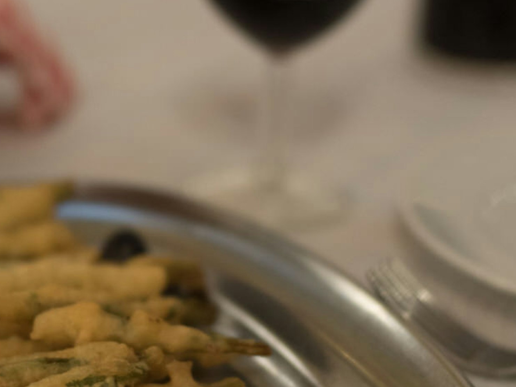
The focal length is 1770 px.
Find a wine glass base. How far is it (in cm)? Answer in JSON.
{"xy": [273, 198], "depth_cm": 74.1}
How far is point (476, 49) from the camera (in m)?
0.895
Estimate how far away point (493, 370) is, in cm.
61.2
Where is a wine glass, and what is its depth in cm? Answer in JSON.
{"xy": [282, 5], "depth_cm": 70.9}
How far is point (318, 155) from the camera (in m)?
0.803
